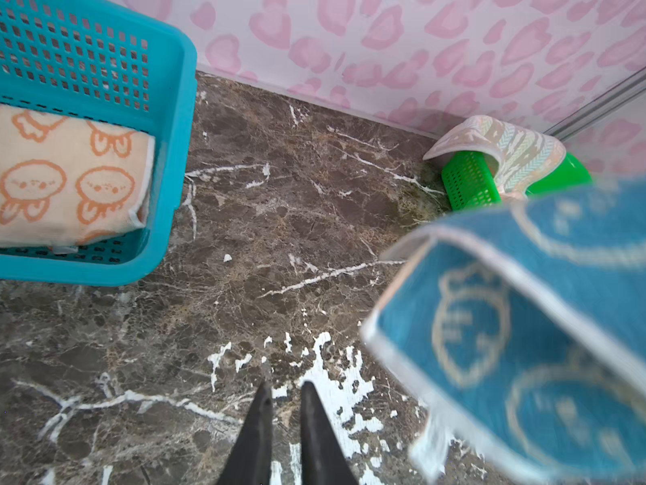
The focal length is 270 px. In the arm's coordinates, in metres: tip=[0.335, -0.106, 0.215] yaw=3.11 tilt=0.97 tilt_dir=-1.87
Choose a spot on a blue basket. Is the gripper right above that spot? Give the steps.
Blue basket: at (176, 125)
Spot straight below the gripper: (204, 390)
Error right in the picture ≈ -0.061 m
Error up in the picture ≈ 0.196 m
Picture right, in the arm's axes = (cos(yaw), sin(yaw)) = (cos(3.11), sin(3.11)) = (-1.000, 0.032)
Picture up, in the arm's axes = (-sin(yaw), cos(yaw)) = (-0.032, -1.000)
Move = error right · picture right + error up · picture up = -0.061 · (-1.000, 0.032) + 0.196 · (-0.032, -1.000) = (0.055, -0.198) m
Goal = tip + move = (0.335, -0.106) + (0.055, -0.198) = (0.390, -0.304) m
Distance to move = √(0.055² + (-0.198)²) = 0.205 m
Lined up (within 0.02 m)? 0.205 ≥ 0.02, so no
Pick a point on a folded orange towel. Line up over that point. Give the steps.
Folded orange towel: at (25, 176)
Spot straight below the gripper: (204, 390)
Error right in the picture ≈ -0.182 m
Error up in the picture ≈ 0.163 m
Picture right, in the arm's axes = (cos(yaw), sin(yaw)) = (cos(3.11), sin(3.11)) = (-1.000, 0.032)
Picture up, in the arm's axes = (-sin(yaw), cos(yaw)) = (-0.032, -1.000)
Move = error right · picture right + error up · picture up = -0.182 · (-1.000, 0.032) + 0.163 · (-0.032, -1.000) = (0.177, -0.169) m
Goal = tip + move = (0.335, -0.106) + (0.177, -0.169) = (0.512, -0.275) m
Distance to move = √(0.177² + (-0.169)²) = 0.245 m
Lined up before the move (within 0.02 m)? 0.245 ≥ 0.02, so no
